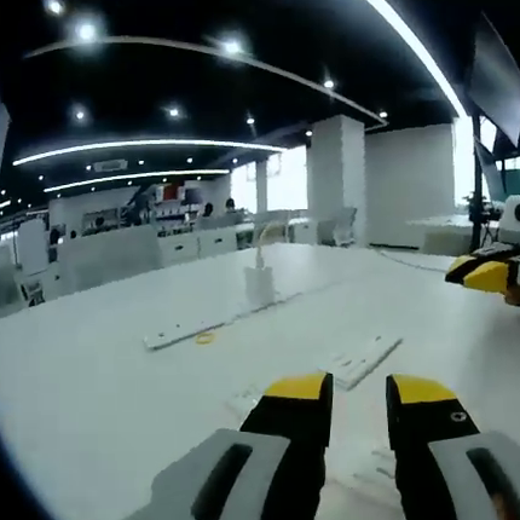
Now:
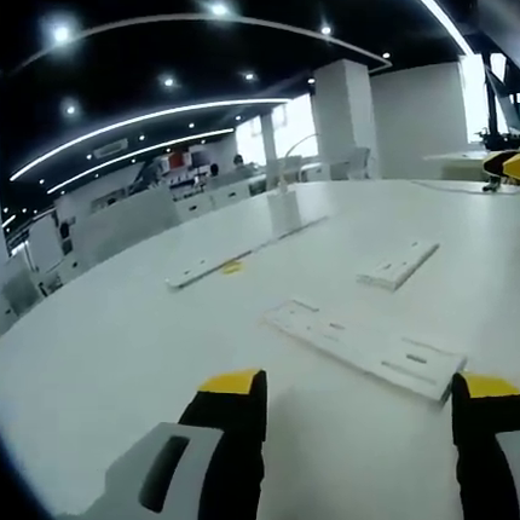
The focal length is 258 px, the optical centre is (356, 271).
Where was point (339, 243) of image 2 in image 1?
[307, 328]
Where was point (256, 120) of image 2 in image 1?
[252, 165]
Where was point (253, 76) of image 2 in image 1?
[254, 121]
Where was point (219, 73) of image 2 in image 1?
[222, 112]
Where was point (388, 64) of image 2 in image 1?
[384, 123]
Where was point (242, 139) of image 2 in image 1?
[236, 182]
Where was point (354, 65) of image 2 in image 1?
[351, 122]
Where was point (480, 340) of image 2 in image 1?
hidden
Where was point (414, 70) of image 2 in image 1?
[408, 131]
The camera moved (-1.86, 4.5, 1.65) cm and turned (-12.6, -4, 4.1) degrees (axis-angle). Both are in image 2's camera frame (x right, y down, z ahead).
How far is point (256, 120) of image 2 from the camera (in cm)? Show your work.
Match in image 1: (252, 165)
Lens distortion: too large to triangulate
Estimated depth ≈ 547.7 cm
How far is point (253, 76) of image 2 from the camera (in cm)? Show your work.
Match in image 1: (254, 121)
Lens distortion: too large to triangulate
Estimated depth ≈ 363.5 cm
